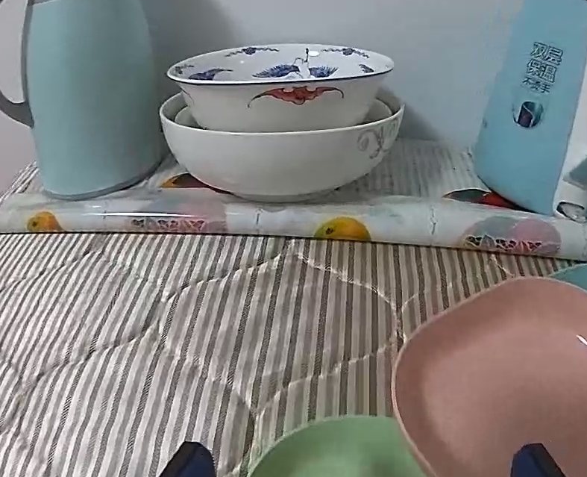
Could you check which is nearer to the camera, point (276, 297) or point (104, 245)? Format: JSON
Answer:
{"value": "point (276, 297)"}
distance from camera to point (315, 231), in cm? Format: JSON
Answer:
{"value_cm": 32.4}
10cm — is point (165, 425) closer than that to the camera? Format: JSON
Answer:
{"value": false}
